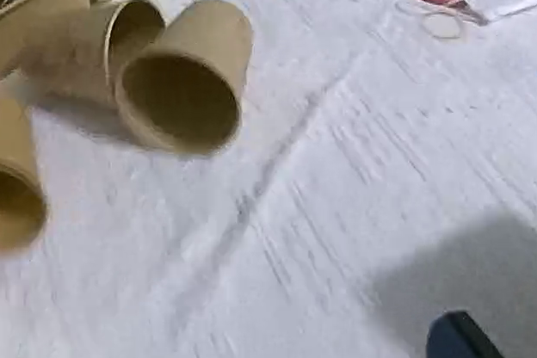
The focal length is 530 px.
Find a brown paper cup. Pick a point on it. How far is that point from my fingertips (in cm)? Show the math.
Where the fingertips would meet: at (200, 301), depth ≈ 13.1 cm
Brown paper cup: at (182, 90), depth ≈ 33.4 cm
Ahead = object depth − fingertip depth = 33.4 − 13.1 = 20.3 cm
Right of the fingertips ≈ -1.2 cm
Down from the fingertips ≈ -8.0 cm
Distance = √(ahead² + right² + down²) = √(20.3² + (-1.2)² + (-8.0)²) = 21.9 cm
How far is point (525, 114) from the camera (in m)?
0.313
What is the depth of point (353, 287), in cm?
25.3
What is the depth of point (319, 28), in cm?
39.4
